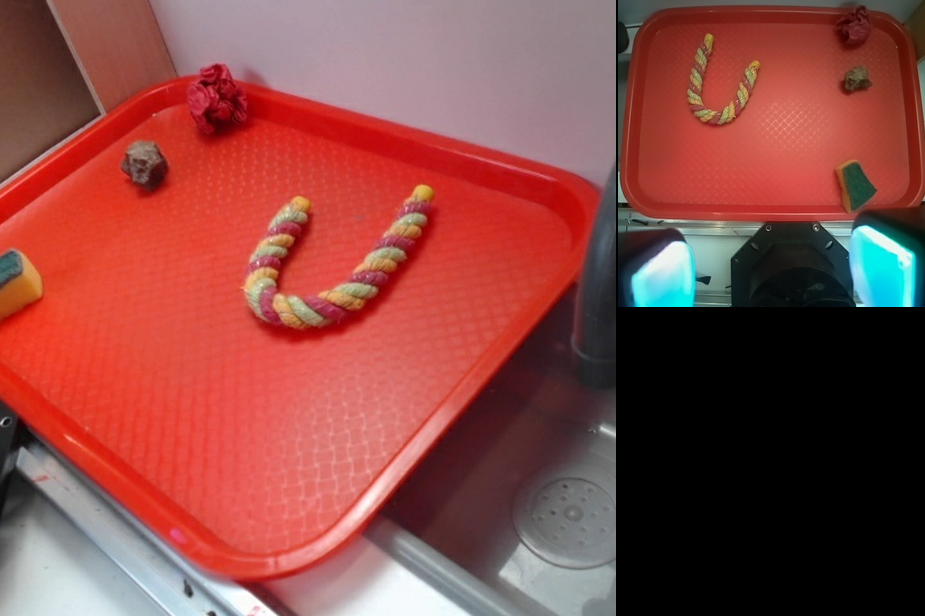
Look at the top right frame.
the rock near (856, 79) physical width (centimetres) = 3.2
